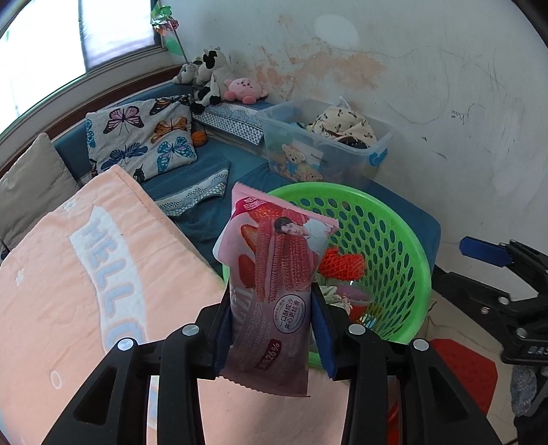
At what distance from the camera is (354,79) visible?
0.673m

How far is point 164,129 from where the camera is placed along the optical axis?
957 millimetres

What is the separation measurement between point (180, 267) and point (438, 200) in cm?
87.9

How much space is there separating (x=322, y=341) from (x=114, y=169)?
543mm

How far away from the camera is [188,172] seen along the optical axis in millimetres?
919

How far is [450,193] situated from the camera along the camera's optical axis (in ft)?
2.067

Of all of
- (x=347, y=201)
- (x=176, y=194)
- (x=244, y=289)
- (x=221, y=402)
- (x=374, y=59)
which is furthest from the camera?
(x=176, y=194)

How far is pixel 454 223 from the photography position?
66.6 centimetres

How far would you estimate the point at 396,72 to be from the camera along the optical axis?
545 mm

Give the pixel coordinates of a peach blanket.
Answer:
(73, 276)

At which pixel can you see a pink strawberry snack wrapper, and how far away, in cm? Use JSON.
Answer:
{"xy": [272, 276], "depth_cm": 10.1}

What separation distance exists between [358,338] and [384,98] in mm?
839

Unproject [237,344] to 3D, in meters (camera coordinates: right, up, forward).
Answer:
(-0.017, -0.058, 0.094)

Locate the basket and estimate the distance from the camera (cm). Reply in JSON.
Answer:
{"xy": [390, 247], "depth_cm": 31.7}

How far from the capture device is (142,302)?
0.212 meters

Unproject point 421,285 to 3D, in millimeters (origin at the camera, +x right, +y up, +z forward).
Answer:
(191, -79, 232)

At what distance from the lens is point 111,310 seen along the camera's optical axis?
201 millimetres

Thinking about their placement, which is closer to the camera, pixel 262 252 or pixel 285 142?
pixel 262 252

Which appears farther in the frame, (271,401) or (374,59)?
(374,59)

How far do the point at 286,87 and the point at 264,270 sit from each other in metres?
1.045
